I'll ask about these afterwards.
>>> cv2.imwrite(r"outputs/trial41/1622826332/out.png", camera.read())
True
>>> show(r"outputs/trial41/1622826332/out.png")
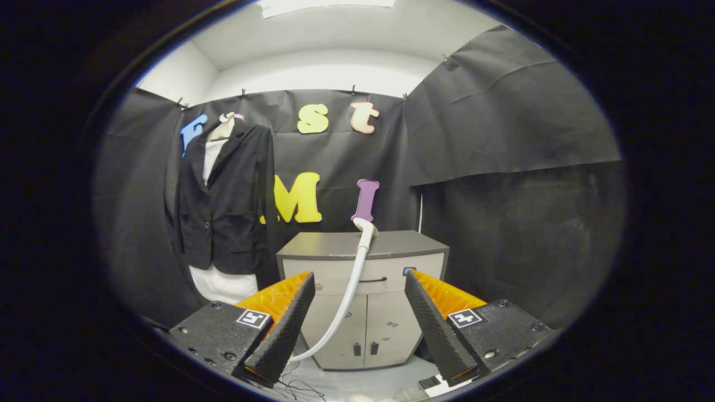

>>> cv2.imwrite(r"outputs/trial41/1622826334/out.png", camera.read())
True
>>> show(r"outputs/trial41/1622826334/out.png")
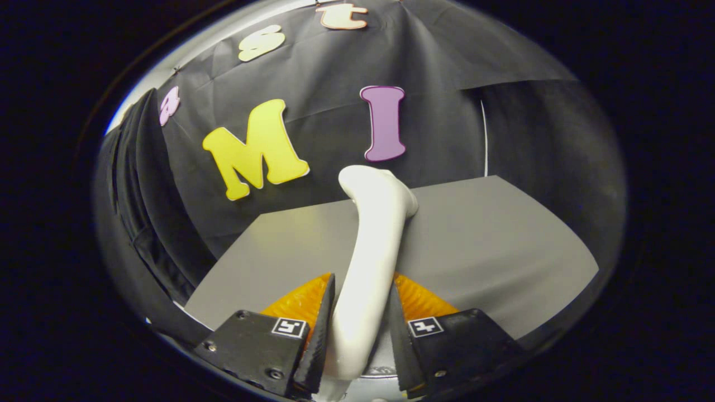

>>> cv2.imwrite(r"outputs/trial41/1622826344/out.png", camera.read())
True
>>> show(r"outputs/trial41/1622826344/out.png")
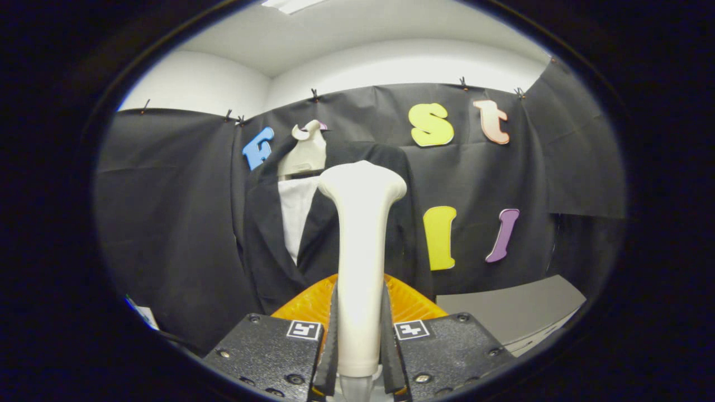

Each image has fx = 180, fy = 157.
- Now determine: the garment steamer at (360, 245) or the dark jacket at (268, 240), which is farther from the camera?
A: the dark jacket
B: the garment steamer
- A
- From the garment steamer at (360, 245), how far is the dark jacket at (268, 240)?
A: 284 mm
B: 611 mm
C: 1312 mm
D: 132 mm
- A
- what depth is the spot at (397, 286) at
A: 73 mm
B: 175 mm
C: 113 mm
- C
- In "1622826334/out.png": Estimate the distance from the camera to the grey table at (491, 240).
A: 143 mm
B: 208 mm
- A
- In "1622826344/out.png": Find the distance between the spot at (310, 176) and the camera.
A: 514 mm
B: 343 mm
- B
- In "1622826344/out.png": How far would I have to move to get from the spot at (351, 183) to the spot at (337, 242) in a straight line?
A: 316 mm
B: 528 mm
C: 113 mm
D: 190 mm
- D
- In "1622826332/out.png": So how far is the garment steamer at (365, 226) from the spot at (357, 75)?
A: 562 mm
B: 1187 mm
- B
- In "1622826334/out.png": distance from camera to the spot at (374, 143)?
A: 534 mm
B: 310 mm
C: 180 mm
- A
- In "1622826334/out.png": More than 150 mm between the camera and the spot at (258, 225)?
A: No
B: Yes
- B
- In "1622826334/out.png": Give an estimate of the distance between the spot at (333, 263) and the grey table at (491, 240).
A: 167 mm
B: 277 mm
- A
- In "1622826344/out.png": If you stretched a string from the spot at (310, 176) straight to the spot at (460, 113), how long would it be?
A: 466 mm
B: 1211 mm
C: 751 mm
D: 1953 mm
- C
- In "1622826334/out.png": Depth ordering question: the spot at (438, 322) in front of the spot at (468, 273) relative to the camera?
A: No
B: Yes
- B
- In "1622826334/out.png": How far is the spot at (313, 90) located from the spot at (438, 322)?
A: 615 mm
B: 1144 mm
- A
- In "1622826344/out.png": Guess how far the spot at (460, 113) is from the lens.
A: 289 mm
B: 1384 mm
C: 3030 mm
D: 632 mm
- D
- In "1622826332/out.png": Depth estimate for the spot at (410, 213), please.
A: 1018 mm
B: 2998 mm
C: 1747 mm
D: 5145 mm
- A
